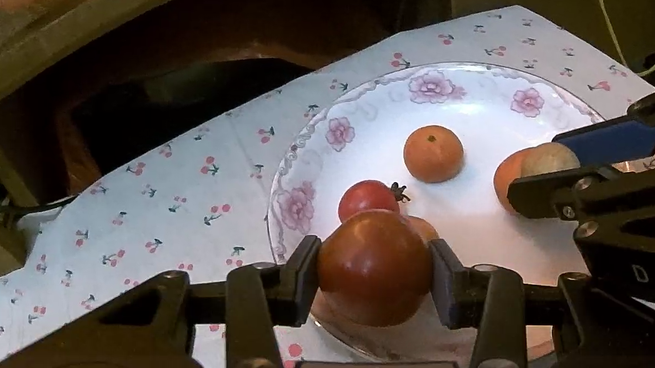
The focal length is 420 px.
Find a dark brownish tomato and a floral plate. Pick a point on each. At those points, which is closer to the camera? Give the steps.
Dark brownish tomato: at (373, 265), depth ≈ 12.4 cm
Floral plate: at (500, 112), depth ≈ 23.9 cm
Depths: 12.4 < 23.9
Closer to the camera: dark brownish tomato
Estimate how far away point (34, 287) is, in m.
0.204
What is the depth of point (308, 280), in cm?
11.6
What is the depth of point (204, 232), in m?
0.227
